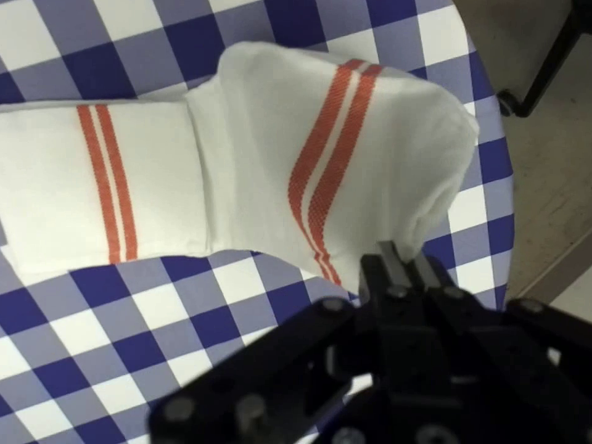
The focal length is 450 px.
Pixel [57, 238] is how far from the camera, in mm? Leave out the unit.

397

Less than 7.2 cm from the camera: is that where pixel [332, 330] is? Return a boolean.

False

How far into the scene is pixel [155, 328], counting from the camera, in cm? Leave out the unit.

46.4

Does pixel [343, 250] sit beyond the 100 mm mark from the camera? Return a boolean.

True

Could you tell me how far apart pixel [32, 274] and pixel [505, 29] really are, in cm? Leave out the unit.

120.1

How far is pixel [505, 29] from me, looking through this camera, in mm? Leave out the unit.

1152

